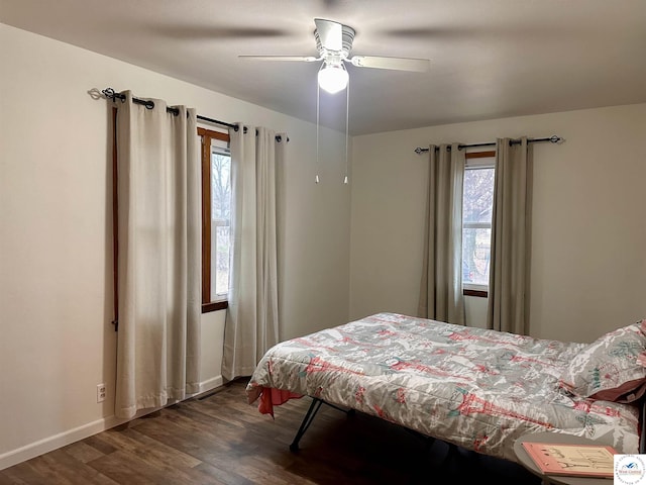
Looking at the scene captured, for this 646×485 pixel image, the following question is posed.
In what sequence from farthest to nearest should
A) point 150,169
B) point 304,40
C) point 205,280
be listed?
point 205,280
point 150,169
point 304,40

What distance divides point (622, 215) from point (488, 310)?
1.43m

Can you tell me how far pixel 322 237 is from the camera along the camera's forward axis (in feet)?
16.1

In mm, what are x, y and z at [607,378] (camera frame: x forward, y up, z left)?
(2086, -646, -1353)

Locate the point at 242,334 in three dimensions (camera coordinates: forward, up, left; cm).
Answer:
(386, -81, 71)

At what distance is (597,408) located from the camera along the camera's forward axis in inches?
77.7

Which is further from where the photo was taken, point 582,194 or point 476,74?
point 582,194

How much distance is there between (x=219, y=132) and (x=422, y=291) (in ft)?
8.46

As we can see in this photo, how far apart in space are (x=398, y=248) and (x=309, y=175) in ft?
4.34

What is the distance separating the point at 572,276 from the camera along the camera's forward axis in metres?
4.07

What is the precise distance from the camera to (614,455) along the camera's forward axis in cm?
138

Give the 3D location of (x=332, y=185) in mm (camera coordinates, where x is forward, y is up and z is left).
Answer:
(5074, 660, -111)

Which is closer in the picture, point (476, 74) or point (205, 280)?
point (476, 74)

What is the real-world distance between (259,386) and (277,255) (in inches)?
62.5

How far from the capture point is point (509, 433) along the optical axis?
6.29 feet

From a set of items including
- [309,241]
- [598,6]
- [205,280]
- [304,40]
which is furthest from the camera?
[309,241]

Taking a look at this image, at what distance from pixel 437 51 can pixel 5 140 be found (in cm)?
257

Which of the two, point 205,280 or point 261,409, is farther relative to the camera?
point 205,280

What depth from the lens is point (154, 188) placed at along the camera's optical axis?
10.1ft

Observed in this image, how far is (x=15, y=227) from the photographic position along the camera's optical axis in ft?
8.25

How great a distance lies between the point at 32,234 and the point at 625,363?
128 inches

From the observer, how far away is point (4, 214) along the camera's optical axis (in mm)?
2467

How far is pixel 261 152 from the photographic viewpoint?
12.7 feet
